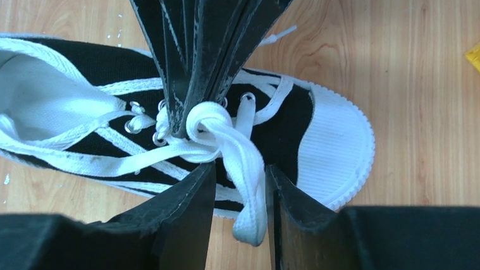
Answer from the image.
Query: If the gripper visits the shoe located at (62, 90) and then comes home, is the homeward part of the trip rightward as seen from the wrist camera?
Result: yes
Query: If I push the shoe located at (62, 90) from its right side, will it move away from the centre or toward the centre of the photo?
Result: away from the centre
